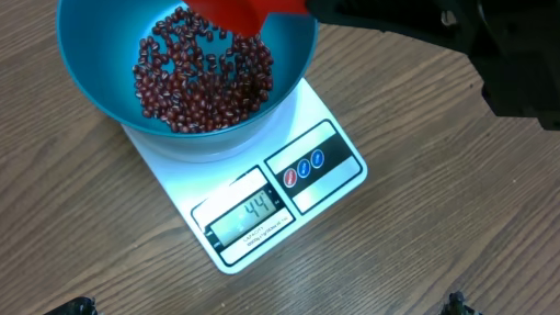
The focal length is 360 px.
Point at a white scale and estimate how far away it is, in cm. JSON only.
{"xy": [246, 197], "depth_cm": 29.2}
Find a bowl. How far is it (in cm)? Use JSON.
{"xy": [104, 22], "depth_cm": 26.1}
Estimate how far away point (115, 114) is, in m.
0.213
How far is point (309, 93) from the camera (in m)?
0.311
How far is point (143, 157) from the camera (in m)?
0.291
